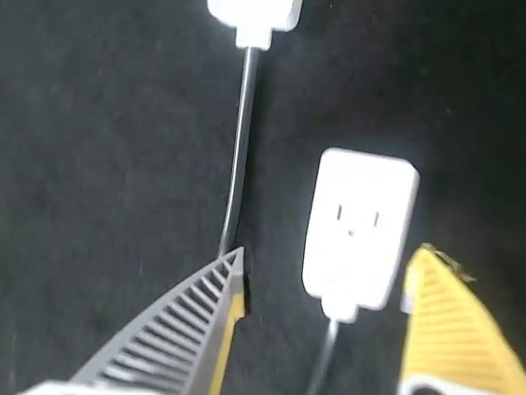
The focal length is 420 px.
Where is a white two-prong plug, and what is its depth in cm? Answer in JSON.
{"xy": [365, 194], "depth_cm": 12.8}
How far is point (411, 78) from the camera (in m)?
0.141
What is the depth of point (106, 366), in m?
0.082
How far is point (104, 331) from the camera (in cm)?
18.4
